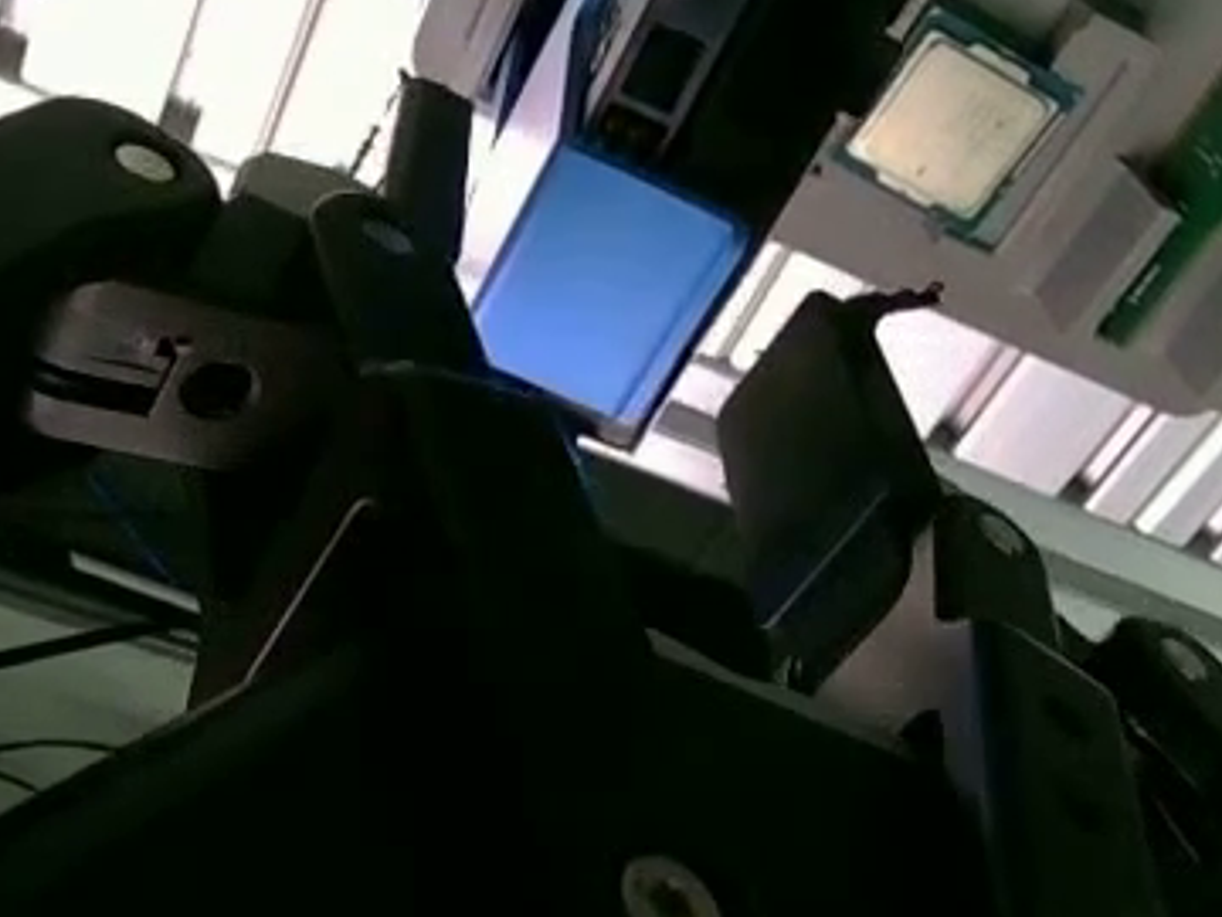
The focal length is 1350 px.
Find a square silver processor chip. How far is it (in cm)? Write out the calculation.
Location: (955, 120)
Edges: (906, 195), (1000, 58)
Size in pixels = sqrt((1000 - 906)^2 + (195 - 58)^2) = 166 px
Physical size: about 3.3 cm
Depth = focal length * physical size / size in pixels = 1350 * 3.3 / 166 = 26.8 cm
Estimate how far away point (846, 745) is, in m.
0.09
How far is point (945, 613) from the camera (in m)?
0.10
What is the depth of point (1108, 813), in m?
0.08
